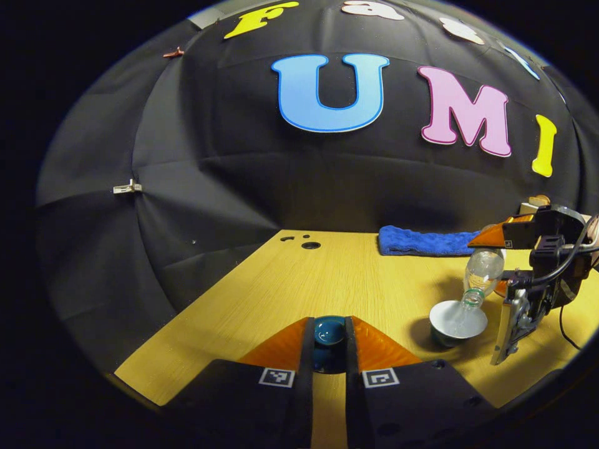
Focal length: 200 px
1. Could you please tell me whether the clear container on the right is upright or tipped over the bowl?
It is tilted with its narrow end pointing down into the bowl.
2. ok so the blue towel @ [425, 242] and the spot @ [329, 330], which one is further away from the camera in this shot
Use a full sentence.
Seen from the camera, of the blue towel @ [425, 242] and the spot @ [329, 330] the further one is the blue towel.
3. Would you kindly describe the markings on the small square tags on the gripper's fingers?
They are black-and-white square patterns, like printed coded markers.
4. How much depth separates the wooden tabletop @ [325, 274] from point [195, 135]? Use a full sentence.
Depth-wise, point [195, 135] exceeds the wooden tabletop @ [325, 274] by 162 mm.
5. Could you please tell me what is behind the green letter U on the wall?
The U is actually blue, and black fabric is behind it.
